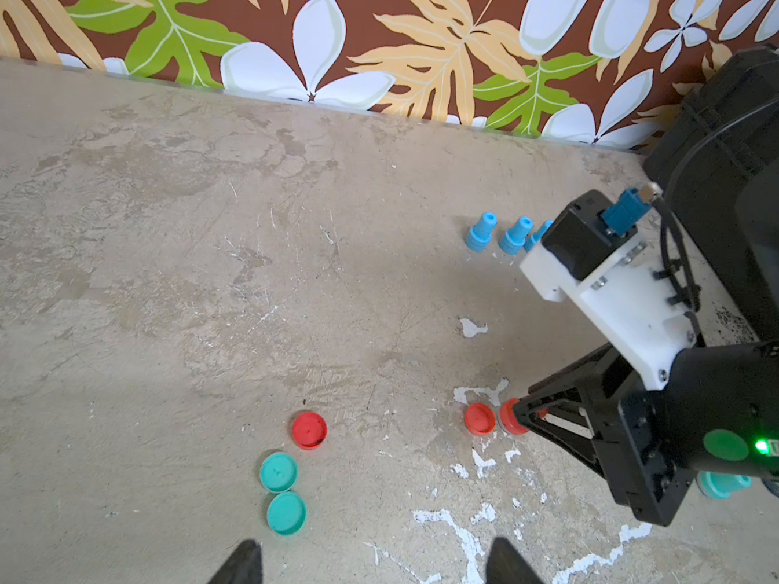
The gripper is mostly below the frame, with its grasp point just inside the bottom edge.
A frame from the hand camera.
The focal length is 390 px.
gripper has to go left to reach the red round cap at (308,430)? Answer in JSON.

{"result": true}

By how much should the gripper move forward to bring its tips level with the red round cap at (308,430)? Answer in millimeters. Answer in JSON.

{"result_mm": 175}

